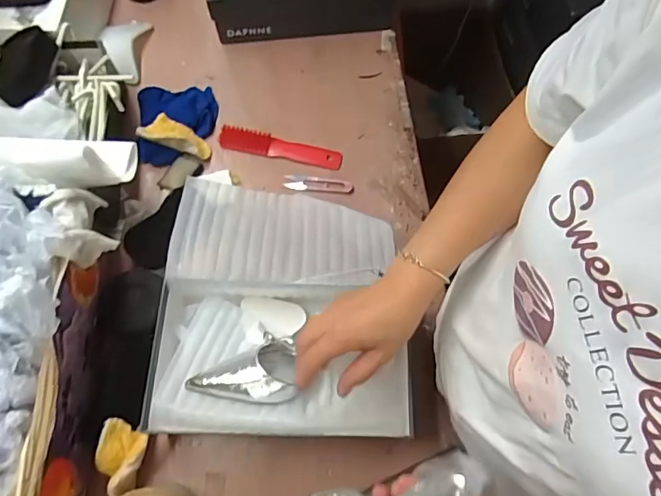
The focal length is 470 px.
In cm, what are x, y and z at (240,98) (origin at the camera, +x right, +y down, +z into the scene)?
(-14.4, -24.1, 76.6)

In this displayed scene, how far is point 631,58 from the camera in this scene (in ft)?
0.770

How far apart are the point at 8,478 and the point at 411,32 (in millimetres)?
1223

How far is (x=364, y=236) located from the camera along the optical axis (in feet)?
1.994

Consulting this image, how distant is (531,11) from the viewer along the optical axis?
1.069 metres

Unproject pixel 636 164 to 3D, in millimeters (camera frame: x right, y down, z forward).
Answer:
(152, -42, 231)

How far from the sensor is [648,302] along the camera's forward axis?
0.222 metres

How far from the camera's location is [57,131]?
61.3 cm

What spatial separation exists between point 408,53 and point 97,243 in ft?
3.353

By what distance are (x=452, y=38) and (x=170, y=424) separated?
117.4cm

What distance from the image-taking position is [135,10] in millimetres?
821

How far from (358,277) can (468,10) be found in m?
0.929

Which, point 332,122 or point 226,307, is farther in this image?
point 332,122

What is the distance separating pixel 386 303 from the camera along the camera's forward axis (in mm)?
425

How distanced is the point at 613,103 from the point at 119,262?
0.599m

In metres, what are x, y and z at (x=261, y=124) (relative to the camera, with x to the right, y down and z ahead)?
(-0.109, -0.195, 0.747)

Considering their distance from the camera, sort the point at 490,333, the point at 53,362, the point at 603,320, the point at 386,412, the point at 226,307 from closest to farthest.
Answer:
1. the point at 603,320
2. the point at 490,333
3. the point at 53,362
4. the point at 386,412
5. the point at 226,307

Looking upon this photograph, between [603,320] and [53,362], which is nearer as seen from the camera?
[603,320]

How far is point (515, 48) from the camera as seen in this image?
3.845ft

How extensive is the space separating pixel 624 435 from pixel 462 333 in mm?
201

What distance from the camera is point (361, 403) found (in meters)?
0.543

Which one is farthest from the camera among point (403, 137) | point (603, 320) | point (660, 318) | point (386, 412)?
point (403, 137)

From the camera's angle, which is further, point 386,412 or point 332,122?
point 332,122
